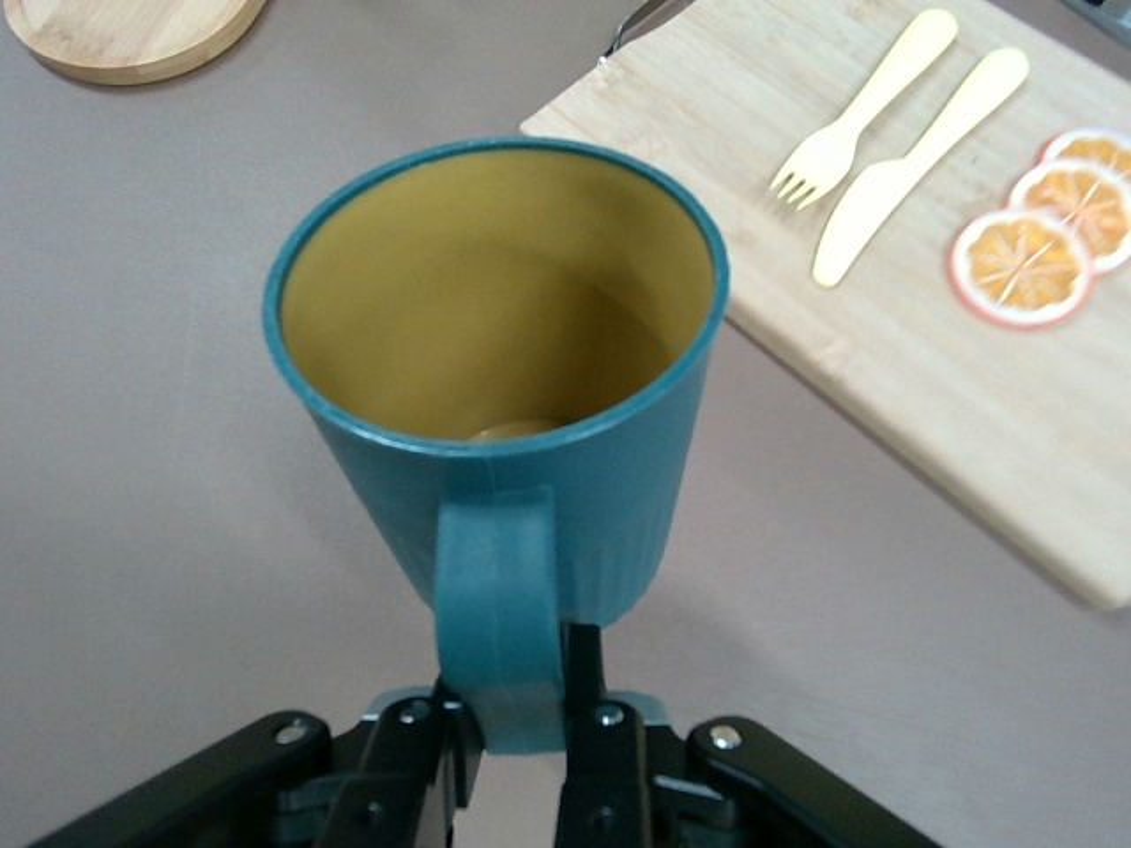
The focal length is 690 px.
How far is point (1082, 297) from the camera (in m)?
0.30
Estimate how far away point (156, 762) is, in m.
0.25
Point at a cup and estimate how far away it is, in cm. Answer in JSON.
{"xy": [493, 334], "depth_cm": 17.4}
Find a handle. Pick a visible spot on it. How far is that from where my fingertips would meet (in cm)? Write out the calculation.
Where the fingertips would meet: at (528, 690), depth ≈ 16.4 cm
Handle: at (497, 601), depth ≈ 9.9 cm
Forward = object depth - fingertip depth = 9.9 - 16.4 = -6.5 cm
Right of the fingertips ≈ 0.0 cm
Down from the fingertips ≈ -3.8 cm
Total distance = sqrt(forward^2 + right^2 + down^2) = sqrt((-6.5)^2 + 0.0^2 + (-3.8)^2) = 7.5 cm
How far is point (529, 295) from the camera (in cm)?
16.4
